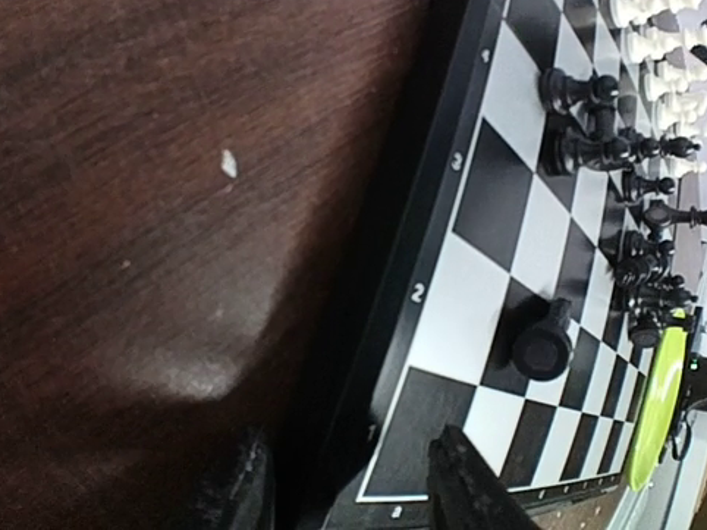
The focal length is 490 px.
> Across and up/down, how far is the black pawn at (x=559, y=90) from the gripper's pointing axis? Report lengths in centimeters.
Go 6.3 cm to the right and 5.8 cm up.
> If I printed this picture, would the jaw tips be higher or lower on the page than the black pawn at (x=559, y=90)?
The jaw tips are lower in the picture.
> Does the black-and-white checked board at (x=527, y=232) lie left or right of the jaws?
That's right.
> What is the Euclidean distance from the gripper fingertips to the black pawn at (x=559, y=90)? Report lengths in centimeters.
approx 11.5 cm
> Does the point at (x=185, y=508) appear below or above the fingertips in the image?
The point at (x=185, y=508) appears below the fingertips in the image.
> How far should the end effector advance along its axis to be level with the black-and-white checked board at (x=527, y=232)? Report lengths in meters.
It's 0.056 m.
